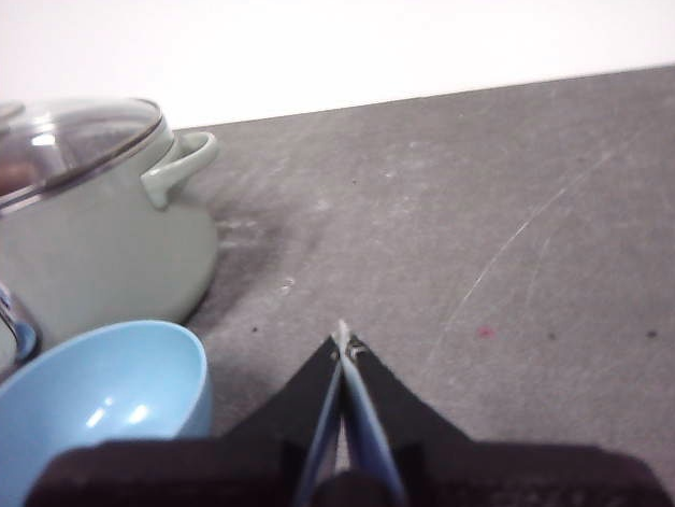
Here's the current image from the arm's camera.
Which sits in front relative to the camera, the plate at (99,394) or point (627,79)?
the plate at (99,394)
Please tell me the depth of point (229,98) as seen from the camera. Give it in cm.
81.0 centimetres
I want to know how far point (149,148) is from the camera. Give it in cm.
31.8 centimetres
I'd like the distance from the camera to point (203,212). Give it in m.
0.376 metres
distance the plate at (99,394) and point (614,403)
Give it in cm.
28.1 centimetres
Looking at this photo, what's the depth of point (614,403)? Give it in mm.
240 millimetres
